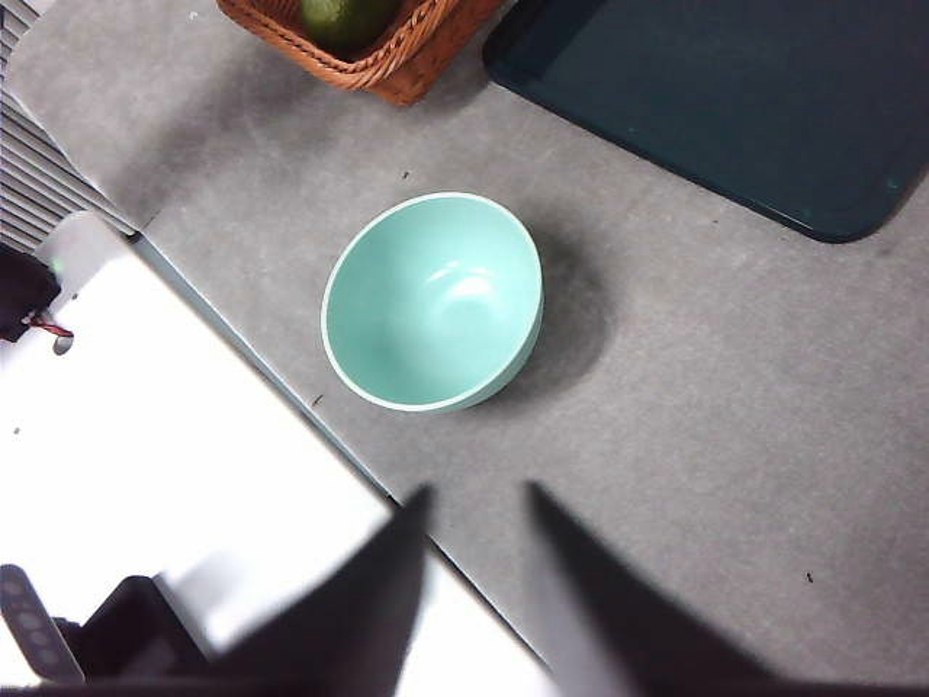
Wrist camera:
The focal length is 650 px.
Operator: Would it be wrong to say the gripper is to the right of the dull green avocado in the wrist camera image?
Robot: no
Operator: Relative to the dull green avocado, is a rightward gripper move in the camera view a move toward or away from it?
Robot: away from
